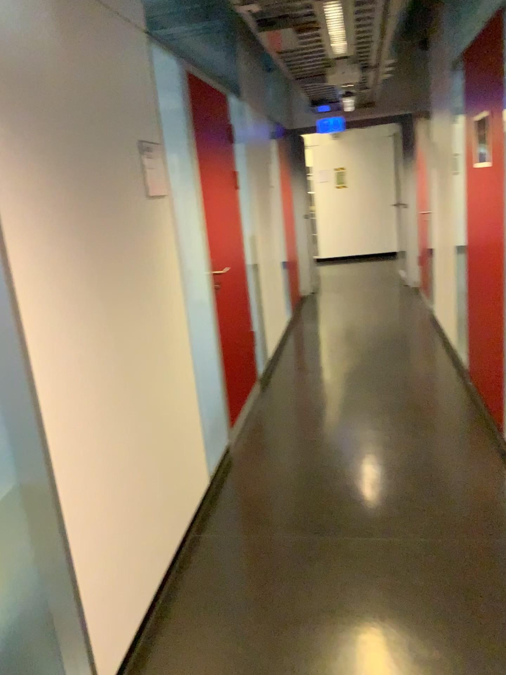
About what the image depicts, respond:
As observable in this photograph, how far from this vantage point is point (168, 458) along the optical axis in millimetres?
2375

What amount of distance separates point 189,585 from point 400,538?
89cm

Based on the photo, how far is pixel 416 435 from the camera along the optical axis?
3242 mm

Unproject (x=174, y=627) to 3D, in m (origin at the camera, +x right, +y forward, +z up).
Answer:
(-0.28, 1.99, -1.05)

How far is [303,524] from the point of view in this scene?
250 centimetres

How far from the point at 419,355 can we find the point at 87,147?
137 inches

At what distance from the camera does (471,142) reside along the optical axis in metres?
2.97

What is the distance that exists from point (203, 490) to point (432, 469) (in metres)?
1.16

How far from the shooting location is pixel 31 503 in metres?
1.52

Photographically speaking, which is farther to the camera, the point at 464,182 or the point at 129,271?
the point at 464,182

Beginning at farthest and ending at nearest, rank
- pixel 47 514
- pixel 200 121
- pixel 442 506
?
pixel 200 121 > pixel 442 506 > pixel 47 514

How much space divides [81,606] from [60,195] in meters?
1.17

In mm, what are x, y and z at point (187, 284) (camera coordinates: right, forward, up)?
(-325, 2830, 228)

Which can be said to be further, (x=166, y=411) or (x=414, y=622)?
(x=166, y=411)

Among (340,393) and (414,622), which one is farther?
(340,393)

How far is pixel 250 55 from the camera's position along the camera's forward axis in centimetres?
454

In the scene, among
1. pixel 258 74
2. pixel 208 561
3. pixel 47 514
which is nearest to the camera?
pixel 47 514

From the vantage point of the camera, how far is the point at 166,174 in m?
2.54

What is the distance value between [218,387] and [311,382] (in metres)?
1.21

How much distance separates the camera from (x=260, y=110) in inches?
190

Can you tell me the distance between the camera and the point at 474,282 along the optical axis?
126 inches

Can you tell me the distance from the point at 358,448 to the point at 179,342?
4.06ft

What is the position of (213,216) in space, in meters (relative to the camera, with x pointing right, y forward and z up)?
(-0.23, 3.42, 0.69)
